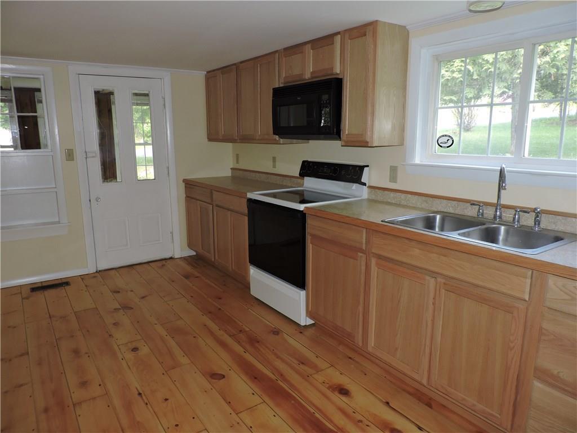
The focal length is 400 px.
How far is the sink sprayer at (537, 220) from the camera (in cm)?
209.3
